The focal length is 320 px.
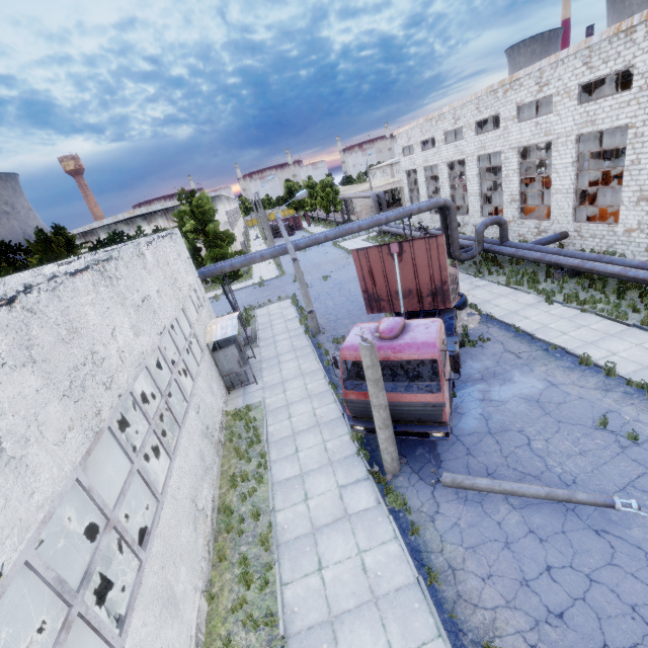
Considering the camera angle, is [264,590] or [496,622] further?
[264,590]

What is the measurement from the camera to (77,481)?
5.20 metres

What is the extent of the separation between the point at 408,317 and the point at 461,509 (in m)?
8.70

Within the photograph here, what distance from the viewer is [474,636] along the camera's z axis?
239 inches

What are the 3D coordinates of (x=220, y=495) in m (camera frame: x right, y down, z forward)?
(-3.39, 5.60, 10.58)

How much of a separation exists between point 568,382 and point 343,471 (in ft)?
27.2

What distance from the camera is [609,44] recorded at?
16156mm

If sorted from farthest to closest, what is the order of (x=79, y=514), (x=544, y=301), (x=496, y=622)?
(x=544, y=301), (x=79, y=514), (x=496, y=622)

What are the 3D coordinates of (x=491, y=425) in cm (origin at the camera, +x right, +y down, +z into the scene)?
(534, 324, 1033)

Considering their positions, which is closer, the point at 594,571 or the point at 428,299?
the point at 594,571

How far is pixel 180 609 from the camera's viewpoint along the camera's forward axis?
6.63m

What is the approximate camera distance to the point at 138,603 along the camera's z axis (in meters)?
5.52

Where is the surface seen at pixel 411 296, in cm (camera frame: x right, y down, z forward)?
(313, -100, 1159)

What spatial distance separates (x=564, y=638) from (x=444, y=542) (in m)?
2.40

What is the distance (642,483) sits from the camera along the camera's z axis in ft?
25.2

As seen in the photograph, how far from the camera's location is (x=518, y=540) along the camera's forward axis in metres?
7.28

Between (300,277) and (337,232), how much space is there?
3.86 meters

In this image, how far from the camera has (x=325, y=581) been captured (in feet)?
24.7

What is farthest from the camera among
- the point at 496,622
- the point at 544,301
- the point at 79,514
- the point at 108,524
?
the point at 544,301

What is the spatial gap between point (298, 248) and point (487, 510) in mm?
15960

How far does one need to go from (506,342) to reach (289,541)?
11.5 metres

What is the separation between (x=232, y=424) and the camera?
13859 millimetres

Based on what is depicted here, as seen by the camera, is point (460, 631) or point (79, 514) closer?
point (460, 631)
